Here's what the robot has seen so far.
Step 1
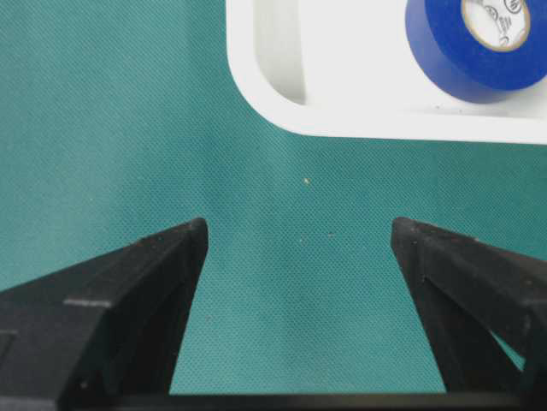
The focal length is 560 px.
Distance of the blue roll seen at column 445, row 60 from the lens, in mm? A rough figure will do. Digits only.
254
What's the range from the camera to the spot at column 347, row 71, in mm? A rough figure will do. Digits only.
256
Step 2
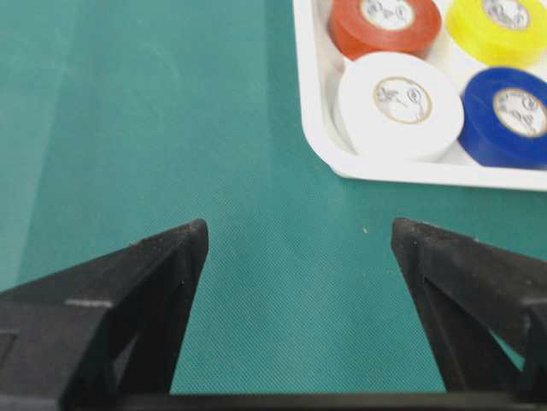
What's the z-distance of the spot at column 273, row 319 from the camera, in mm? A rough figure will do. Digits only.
274
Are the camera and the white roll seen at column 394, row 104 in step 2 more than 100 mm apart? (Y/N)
Y
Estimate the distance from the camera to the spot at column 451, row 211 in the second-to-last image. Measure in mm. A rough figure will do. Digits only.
263
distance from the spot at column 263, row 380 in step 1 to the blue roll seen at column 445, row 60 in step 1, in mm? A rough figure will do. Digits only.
163
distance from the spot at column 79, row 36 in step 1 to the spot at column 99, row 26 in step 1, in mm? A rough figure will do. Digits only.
9
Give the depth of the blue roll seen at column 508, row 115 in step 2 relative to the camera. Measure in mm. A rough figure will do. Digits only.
337
